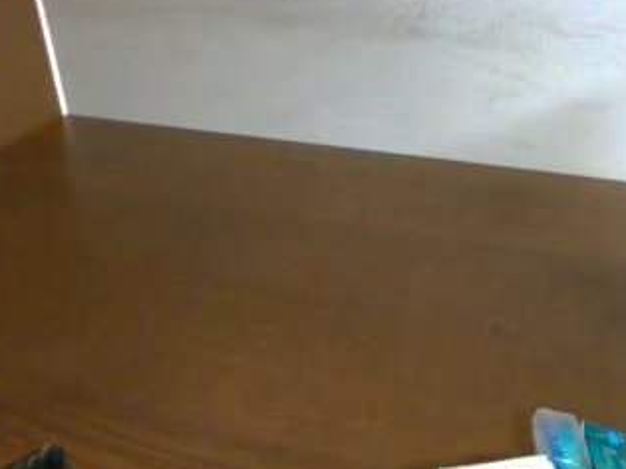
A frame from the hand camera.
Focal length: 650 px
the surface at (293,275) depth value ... 471 mm.
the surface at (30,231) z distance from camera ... 553 mm.
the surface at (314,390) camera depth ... 363 mm.
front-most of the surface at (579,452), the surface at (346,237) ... The surface at (579,452).
